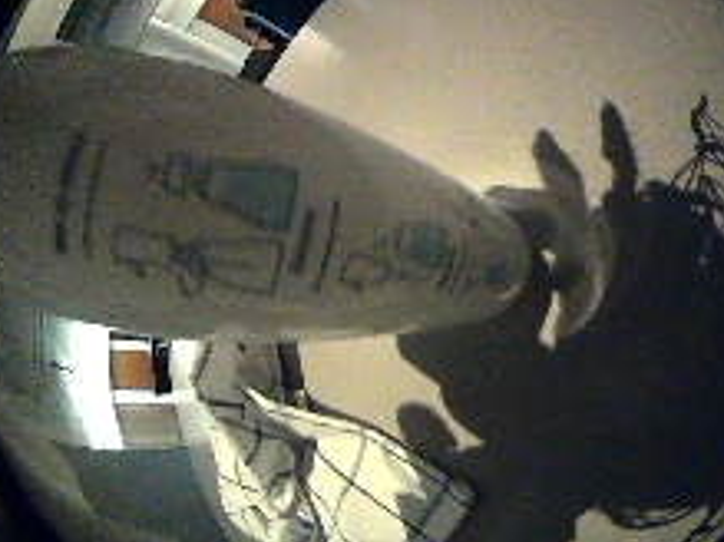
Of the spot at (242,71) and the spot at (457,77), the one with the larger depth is the spot at (242,71).
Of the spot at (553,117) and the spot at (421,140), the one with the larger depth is the spot at (421,140).
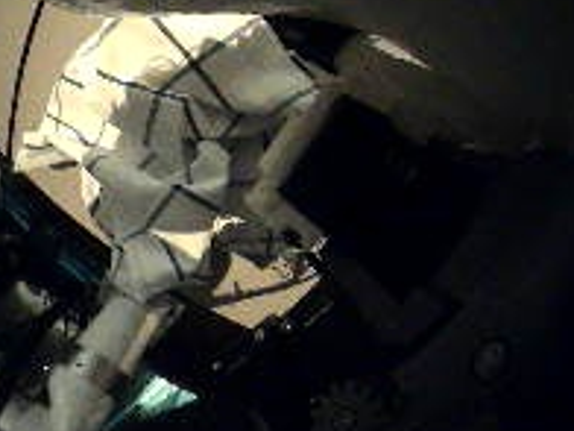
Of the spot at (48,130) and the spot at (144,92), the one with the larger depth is the spot at (48,130).
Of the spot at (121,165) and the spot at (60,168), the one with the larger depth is the spot at (60,168).
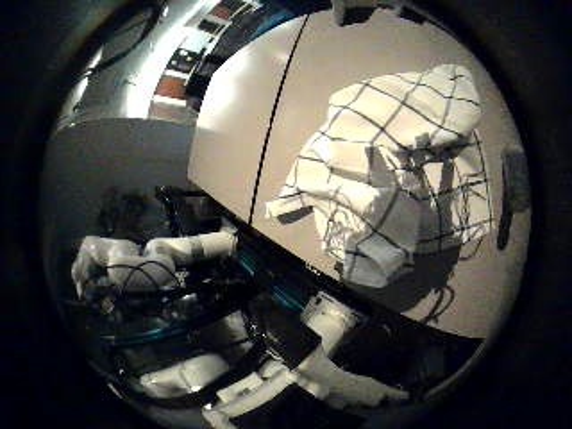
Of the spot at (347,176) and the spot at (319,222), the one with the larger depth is the spot at (319,222).
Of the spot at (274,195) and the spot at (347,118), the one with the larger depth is the spot at (274,195).
